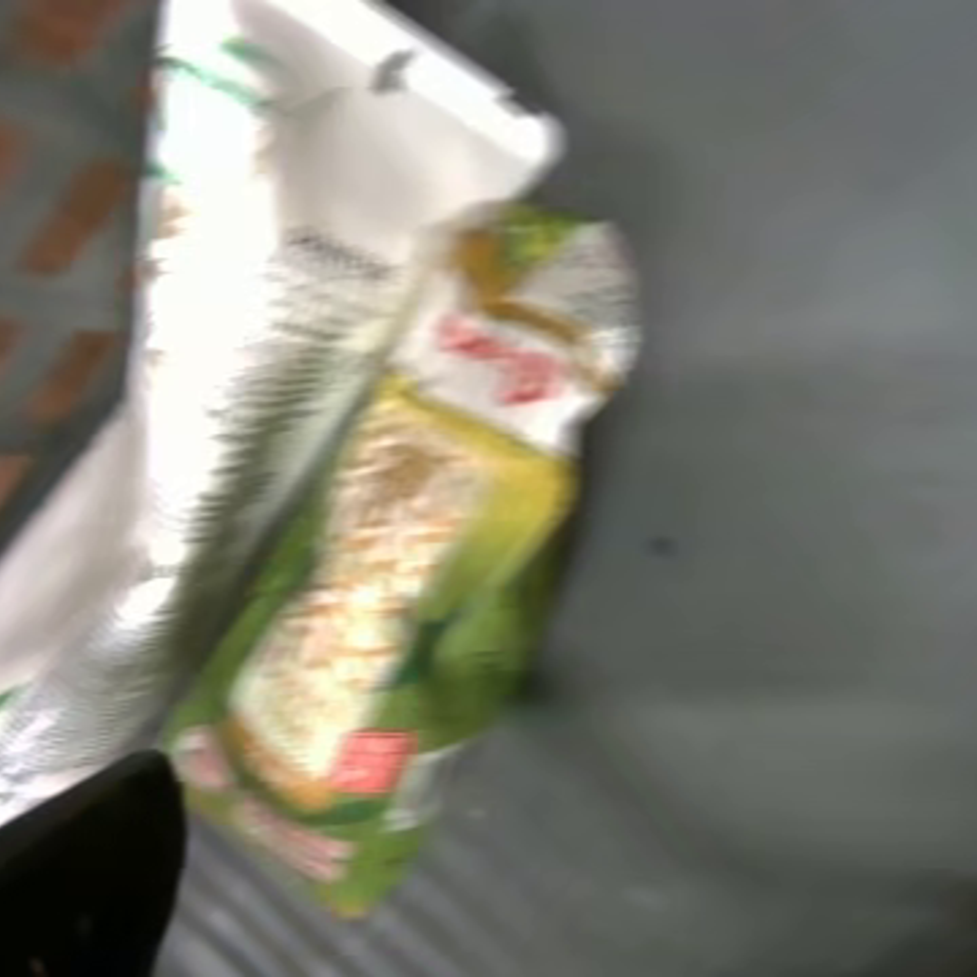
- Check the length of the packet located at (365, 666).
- about 135mm
